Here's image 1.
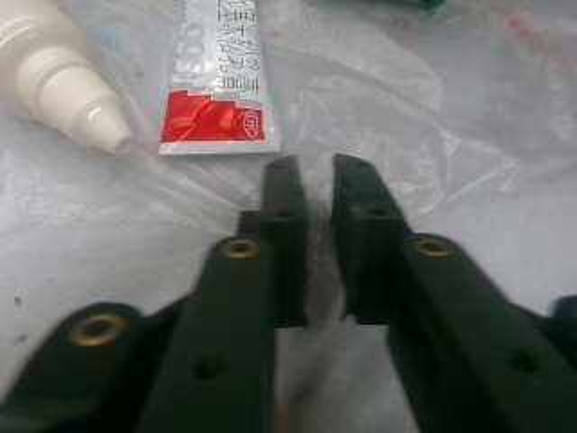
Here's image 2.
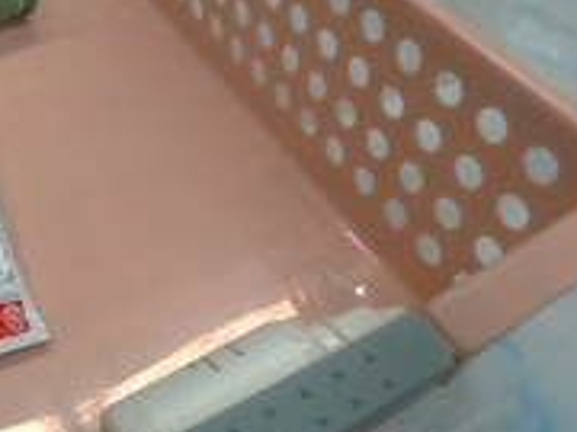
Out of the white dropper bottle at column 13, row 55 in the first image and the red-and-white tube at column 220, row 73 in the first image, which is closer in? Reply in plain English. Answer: The white dropper bottle is the nearer one.
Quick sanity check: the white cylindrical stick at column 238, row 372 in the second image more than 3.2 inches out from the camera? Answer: Yep.
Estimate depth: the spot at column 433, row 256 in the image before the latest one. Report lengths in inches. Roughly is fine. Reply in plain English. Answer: 3 inches, roughly.
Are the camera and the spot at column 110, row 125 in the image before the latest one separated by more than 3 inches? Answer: Yep.
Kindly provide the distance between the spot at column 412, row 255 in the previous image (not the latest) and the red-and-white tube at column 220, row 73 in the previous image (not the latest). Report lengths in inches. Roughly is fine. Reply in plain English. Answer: I get 3 inches.
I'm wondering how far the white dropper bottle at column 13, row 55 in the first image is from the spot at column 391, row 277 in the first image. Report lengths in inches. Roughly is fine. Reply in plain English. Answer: The distance is about 4 inches.
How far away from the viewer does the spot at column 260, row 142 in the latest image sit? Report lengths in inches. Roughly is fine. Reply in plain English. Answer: The spot at column 260, row 142 in the latest image sits about 10 inches away.
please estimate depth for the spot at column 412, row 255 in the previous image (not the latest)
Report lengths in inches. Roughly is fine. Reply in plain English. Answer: Its depth is about 3 inches.
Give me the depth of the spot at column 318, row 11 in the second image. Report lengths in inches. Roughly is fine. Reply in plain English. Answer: About 8 inches.
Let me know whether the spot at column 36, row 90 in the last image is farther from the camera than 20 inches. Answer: Nope.
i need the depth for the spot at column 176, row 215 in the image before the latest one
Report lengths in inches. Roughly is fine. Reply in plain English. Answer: Maybe 4 inches.
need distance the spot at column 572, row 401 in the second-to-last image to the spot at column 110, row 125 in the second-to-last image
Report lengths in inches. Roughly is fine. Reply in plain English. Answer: roughly 4 inches
